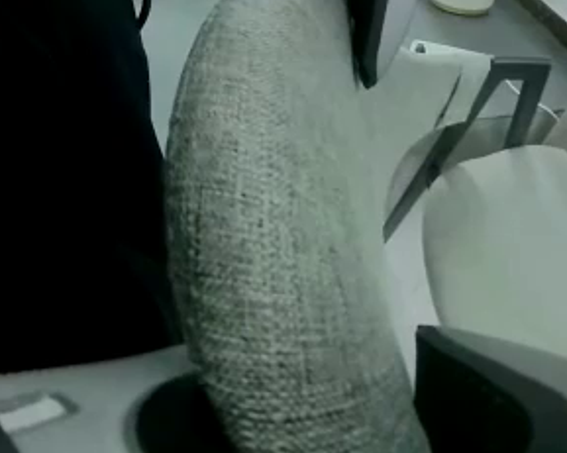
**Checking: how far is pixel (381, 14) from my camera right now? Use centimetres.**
I'd estimate 12.8 centimetres.

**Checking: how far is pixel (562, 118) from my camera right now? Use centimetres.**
I'd estimate 45.5 centimetres.

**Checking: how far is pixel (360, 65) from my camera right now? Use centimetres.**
I'd estimate 15.9 centimetres.

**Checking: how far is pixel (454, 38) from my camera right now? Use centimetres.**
I'd estimate 78.7 centimetres.

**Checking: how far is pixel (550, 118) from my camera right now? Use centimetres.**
I'd estimate 58.4 centimetres.

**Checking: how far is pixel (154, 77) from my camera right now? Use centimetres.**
I'd estimate 103.7 centimetres.

